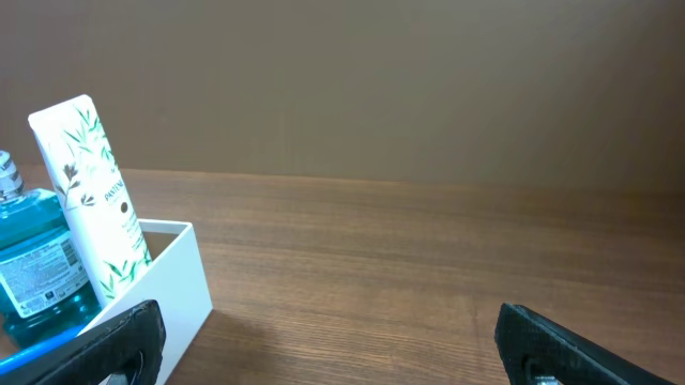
Do you know how far the fingertips are from the blue bottle?
[A] 2.8 inches [B] 4.6 inches [C] 7.6 inches [D] 12.6 inches
Answer: [D] 12.6 inches
does the gripper need to shift right to line up with the white tube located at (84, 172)
[A] Yes [B] No
Answer: [B] No
What is the remaining forward travel for the fingers to reach the white tube?
[A] 12.9 inches [B] 2.8 inches [C] 27.7 inches [D] 6.0 inches
Answer: [D] 6.0 inches
In this picture, the box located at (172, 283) is left of the gripper or right?
[A] right [B] left
Answer: [B] left
If the end effector travels 9.3 inches straight along where it's pointed, does it stop short of the box?
[A] No [B] Yes
Answer: [A] No
